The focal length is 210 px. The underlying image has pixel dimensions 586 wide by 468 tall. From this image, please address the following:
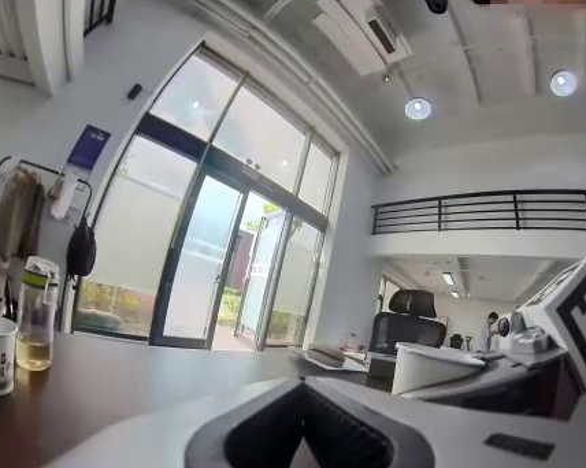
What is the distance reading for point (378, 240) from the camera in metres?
4.300

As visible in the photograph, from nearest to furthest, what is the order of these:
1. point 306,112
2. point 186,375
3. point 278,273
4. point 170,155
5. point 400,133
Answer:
1. point 186,375
2. point 170,155
3. point 278,273
4. point 306,112
5. point 400,133

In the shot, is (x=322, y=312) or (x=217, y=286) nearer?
(x=217, y=286)

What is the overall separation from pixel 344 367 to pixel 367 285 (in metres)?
4.127

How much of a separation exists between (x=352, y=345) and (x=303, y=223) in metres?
2.696

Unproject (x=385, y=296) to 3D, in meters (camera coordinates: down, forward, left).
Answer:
(1.640, 5.155, -2.532)

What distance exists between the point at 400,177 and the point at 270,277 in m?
3.825

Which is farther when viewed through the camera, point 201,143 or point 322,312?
point 322,312

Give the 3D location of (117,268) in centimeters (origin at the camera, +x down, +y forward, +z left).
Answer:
(30.6, 186.9, 193.8)

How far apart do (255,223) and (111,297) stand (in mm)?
2311

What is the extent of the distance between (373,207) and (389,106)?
7.810ft

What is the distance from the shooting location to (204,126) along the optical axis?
270.6cm

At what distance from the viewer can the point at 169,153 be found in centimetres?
238.0

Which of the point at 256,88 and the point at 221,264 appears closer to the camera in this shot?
the point at 221,264

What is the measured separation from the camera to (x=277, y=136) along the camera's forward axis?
139.68 inches

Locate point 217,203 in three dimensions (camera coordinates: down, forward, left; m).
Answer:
(-0.434, 2.743, 1.018)

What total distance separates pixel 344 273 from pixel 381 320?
2.629 m

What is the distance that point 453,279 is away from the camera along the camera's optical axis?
4.265 meters

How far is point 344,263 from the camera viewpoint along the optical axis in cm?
392.9

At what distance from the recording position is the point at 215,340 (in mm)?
2679

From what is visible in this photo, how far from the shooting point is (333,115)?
12.630 feet

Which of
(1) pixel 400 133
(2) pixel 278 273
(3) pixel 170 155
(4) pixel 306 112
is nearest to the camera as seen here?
(3) pixel 170 155

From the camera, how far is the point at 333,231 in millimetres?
3842
